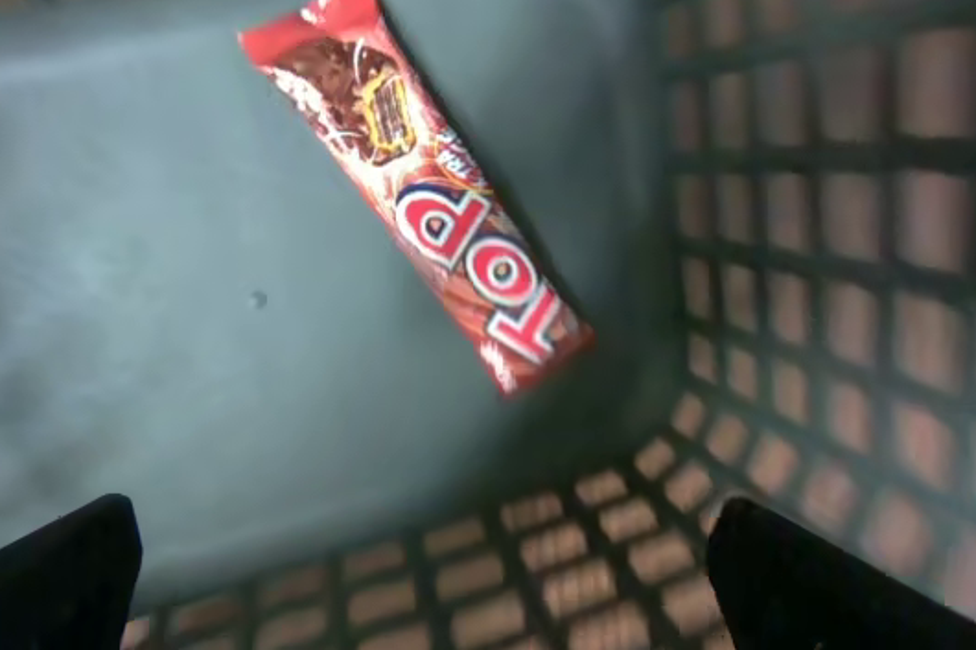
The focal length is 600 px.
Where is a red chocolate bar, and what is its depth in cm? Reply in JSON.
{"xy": [424, 181], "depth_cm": 23.1}
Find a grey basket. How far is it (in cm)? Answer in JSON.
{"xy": [857, 264], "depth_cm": 19.9}
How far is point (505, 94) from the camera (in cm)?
24.5
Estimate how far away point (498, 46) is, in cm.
24.0
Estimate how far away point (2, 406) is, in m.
0.236
